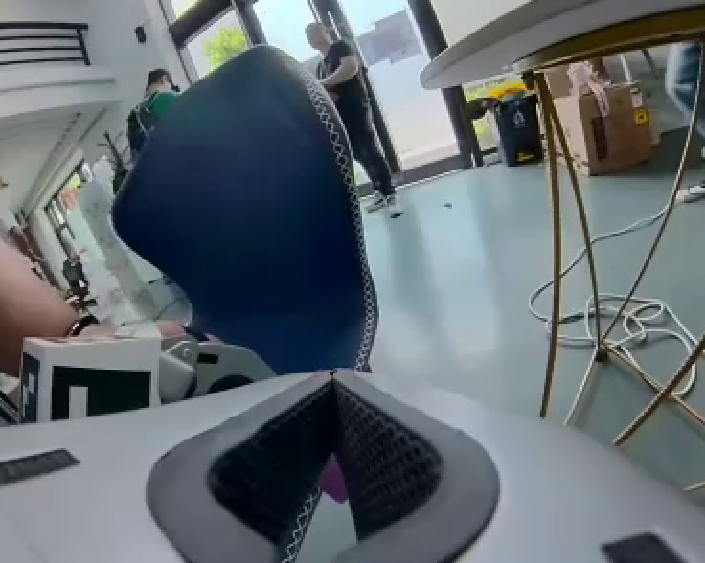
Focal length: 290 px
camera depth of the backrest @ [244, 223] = 371 millimeters
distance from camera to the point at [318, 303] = 409 millimeters
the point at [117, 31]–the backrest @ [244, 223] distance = 3964 millimeters
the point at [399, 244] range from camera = 1561 millimeters
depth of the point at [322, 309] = 411 millimeters
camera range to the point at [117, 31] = 1908 millimeters
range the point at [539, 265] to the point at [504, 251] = 186 millimeters
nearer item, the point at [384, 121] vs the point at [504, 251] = the point at [504, 251]
